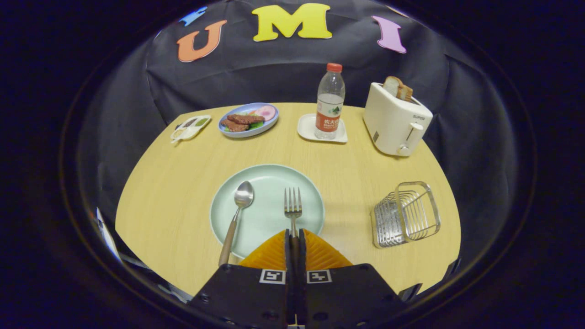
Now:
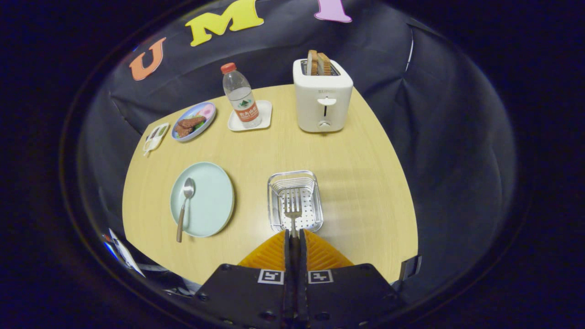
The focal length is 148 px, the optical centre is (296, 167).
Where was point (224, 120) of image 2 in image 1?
[289, 125]
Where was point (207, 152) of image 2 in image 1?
[270, 156]
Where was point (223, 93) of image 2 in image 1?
[276, 101]
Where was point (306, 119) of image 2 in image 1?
[389, 140]
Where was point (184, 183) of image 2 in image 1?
[239, 186]
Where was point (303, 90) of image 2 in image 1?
[401, 111]
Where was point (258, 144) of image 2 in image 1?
[337, 157]
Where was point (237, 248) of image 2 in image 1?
hidden
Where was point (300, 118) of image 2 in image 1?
[383, 138]
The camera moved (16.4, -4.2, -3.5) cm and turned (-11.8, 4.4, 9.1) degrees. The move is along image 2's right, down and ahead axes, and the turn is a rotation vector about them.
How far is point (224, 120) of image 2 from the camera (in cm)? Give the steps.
Same point in image 1: (289, 125)
Lens distortion: too large to triangulate
Depth by eye ≈ 44.2 cm
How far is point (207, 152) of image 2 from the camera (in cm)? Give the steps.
Same point in image 1: (270, 156)
Lens distortion: too large to triangulate
Depth by eye ≈ 37.7 cm
